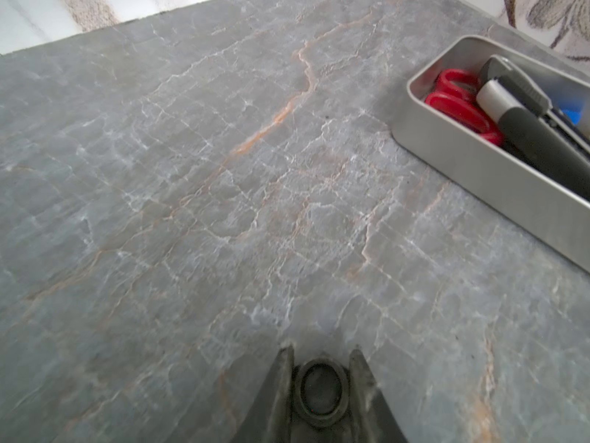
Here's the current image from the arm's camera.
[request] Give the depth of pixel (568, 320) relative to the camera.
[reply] Approx. 4.0 inches.
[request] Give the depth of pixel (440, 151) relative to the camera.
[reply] Approx. 5.1 inches.
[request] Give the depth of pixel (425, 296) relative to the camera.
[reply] Approx. 4.3 inches.
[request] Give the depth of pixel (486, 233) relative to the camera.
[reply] Approx. 4.8 inches.
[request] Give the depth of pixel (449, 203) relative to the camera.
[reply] Approx. 5.2 inches.
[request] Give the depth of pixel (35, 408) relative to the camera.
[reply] Approx. 4.1 inches.
